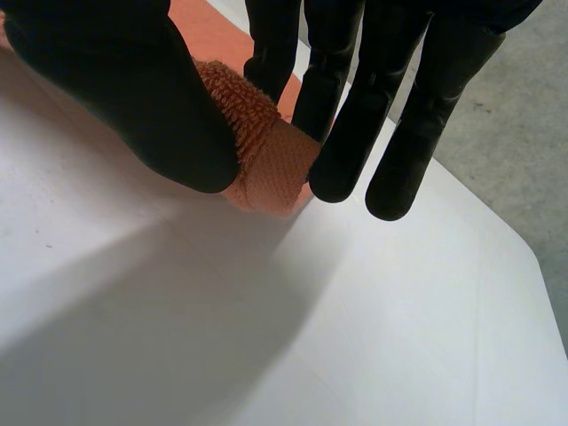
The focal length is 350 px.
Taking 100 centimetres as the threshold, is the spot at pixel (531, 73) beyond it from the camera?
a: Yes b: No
b: No
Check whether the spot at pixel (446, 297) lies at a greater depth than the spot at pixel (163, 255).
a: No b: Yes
b: Yes
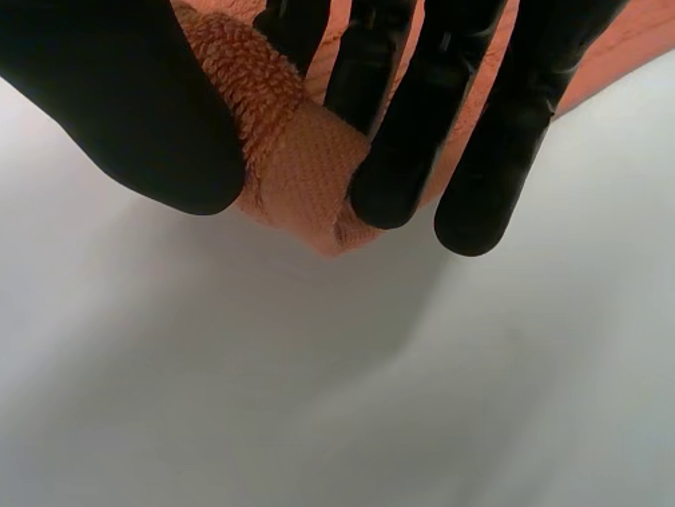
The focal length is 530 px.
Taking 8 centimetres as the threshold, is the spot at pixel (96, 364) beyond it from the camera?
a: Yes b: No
a: Yes
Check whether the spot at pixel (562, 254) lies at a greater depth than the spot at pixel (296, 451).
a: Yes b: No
a: Yes
